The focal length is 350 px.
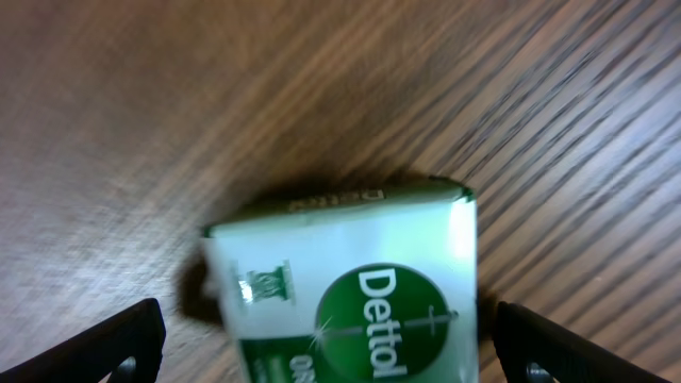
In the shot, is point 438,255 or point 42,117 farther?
point 42,117

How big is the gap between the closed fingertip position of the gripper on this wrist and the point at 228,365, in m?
0.040

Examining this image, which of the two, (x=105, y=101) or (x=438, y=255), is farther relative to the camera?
(x=105, y=101)

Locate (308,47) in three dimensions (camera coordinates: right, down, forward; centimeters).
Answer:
(-0.7, -3.5, 8.5)

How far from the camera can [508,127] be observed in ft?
0.286

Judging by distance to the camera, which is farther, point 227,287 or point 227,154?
point 227,154

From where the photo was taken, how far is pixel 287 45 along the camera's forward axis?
0.281ft

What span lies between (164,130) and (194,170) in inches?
0.51

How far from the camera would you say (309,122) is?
0.293ft

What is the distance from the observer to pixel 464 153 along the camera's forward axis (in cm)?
8.9

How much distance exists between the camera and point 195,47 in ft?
0.284

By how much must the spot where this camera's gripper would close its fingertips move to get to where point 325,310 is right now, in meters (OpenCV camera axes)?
(-0.002, -0.010, -0.025)

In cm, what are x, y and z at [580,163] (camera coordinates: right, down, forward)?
(6.3, -0.7, 8.8)

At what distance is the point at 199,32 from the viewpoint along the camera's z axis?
0.086m

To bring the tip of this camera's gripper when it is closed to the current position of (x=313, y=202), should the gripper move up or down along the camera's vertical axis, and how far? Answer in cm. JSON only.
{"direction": "up", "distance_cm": 3.2}

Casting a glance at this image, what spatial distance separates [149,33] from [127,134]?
2.7 centimetres

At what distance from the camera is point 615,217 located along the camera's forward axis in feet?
0.298

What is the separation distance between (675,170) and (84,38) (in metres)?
0.155

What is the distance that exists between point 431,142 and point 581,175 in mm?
40

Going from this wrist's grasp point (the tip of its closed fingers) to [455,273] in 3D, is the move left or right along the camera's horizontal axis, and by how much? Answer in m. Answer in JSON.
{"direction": "right", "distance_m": 0.024}

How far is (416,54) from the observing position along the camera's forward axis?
85mm

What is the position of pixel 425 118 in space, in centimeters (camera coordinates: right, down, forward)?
(2.2, -1.8, 8.8)

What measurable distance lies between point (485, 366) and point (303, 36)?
10.5cm

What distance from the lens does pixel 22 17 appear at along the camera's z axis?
8.7cm

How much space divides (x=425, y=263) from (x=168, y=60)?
3.13 inches
